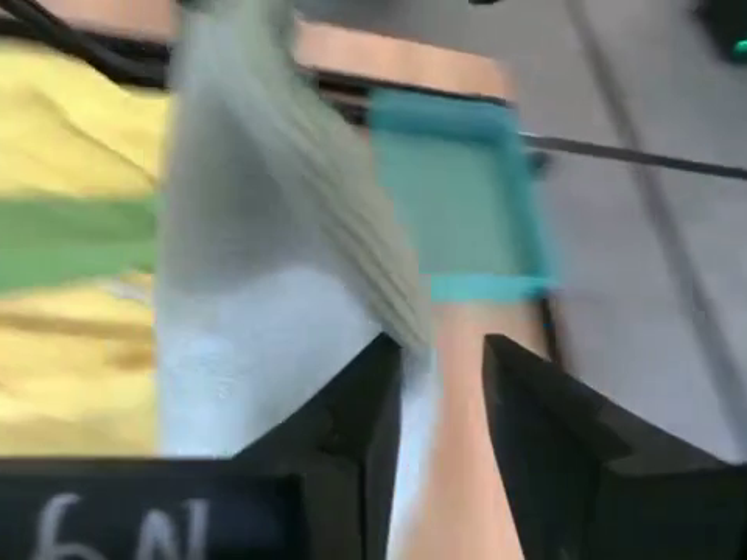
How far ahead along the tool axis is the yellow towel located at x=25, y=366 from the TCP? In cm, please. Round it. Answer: 25 centimeters
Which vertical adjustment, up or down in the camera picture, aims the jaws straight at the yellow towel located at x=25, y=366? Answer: down
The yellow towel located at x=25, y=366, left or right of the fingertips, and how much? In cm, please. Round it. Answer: left: 31 centimeters
